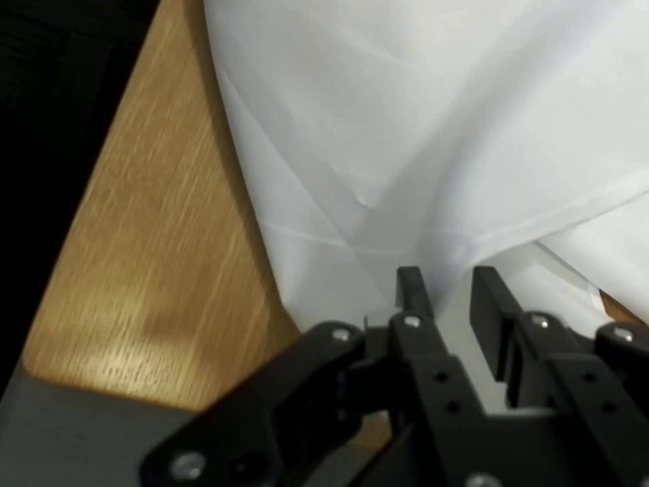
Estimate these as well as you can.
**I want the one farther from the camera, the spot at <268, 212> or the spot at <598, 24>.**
spot at <268, 212>

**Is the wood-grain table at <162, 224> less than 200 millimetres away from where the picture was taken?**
No

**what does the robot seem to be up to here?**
probably handling or folding fabric

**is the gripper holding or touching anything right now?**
its open jaws are right at the white fabric, but it's not clear whether they're touching it.

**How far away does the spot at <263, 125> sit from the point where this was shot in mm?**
252

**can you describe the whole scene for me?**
a black gripper with two open fingers reaches in from the bottom of the view. in front of it, a creased white sheet of material lies over a light brown wooden surface with a rounded corner. the area past the edge of the wood is dark and grey.

